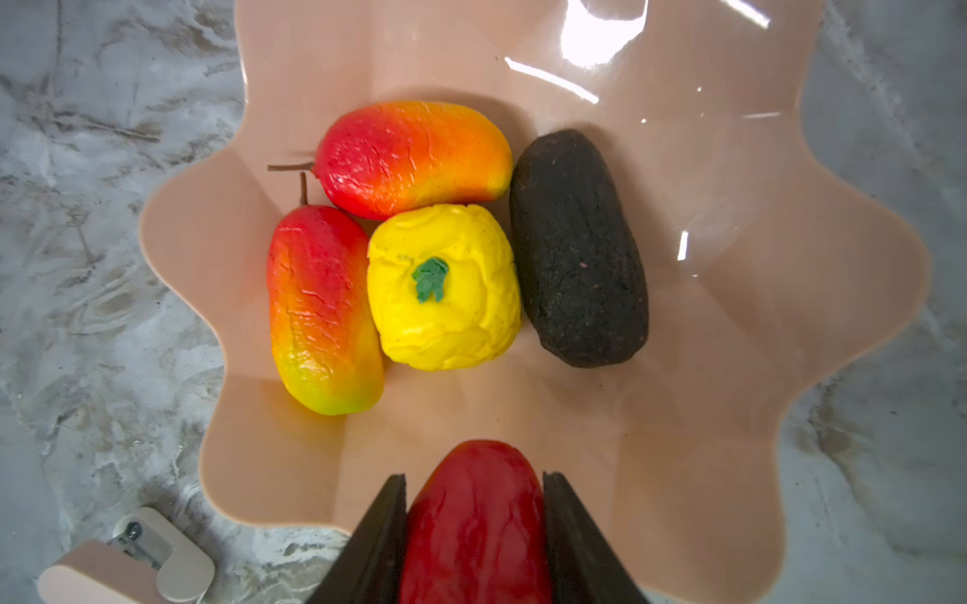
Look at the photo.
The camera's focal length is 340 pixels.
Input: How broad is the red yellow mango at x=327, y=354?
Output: 3.7 cm
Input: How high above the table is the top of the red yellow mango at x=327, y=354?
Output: 6.4 cm
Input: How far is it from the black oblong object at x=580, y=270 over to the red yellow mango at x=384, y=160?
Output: 8.3 cm
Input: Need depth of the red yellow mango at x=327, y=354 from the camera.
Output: 12.6 cm
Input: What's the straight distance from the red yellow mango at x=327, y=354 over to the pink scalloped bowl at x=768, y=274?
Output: 16.3 cm
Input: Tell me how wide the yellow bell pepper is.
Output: 5.5 cm
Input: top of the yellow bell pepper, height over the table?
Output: 6.5 cm
